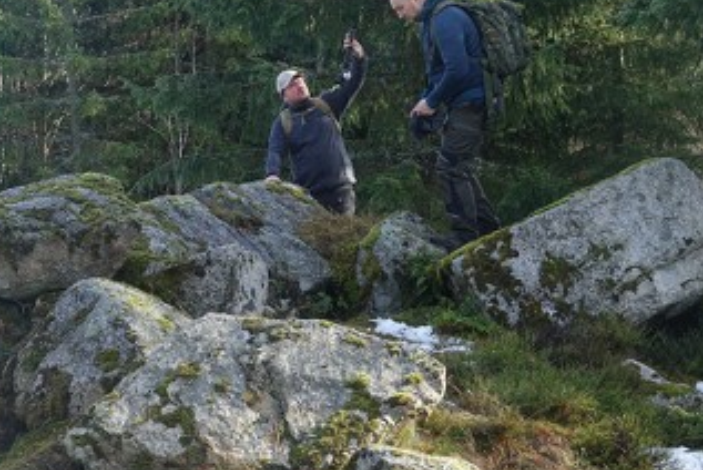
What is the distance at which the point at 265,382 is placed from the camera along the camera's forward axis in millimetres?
4903

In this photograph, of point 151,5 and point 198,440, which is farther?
point 151,5

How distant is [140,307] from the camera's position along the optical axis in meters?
5.81

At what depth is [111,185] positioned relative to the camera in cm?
747

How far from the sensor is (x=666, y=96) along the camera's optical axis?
36.7 ft

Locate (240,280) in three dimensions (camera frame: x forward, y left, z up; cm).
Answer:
(684, 80, -33)

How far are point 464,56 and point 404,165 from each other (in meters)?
5.11

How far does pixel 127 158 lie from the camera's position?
57.3ft

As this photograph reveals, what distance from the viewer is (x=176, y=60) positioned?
17.7 meters

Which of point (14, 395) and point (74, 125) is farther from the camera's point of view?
point (74, 125)

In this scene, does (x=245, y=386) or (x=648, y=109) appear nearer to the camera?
(x=245, y=386)

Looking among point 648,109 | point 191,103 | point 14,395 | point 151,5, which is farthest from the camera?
point 151,5

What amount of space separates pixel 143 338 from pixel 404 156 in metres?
7.63

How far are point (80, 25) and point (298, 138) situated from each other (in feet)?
33.2

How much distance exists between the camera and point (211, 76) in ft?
46.8

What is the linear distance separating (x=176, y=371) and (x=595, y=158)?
795 centimetres

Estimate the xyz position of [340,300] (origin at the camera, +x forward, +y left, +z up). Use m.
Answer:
(7.72, 0.10, -0.53)

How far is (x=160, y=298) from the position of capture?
6.58 meters

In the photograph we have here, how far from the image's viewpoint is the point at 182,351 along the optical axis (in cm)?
502

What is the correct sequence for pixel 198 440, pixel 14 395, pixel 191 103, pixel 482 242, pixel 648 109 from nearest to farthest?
pixel 198 440, pixel 14 395, pixel 482 242, pixel 648 109, pixel 191 103

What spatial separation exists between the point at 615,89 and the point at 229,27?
5054 mm

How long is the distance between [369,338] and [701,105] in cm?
733

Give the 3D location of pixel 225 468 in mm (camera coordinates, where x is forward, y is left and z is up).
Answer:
(4644, 623, -1158)
